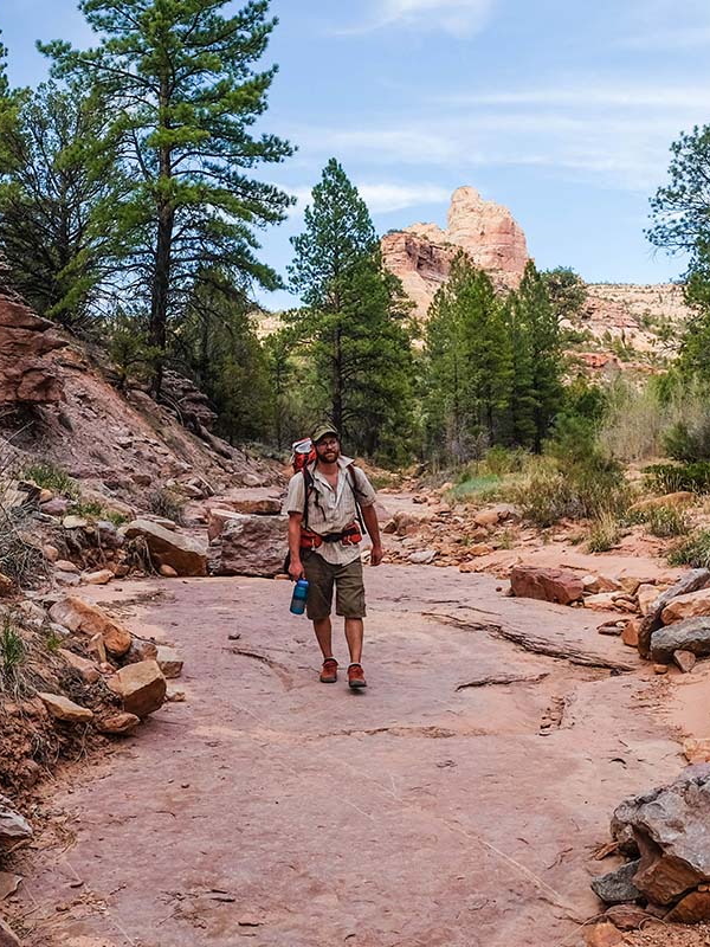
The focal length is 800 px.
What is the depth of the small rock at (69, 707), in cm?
404.3
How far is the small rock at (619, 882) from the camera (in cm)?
280.1
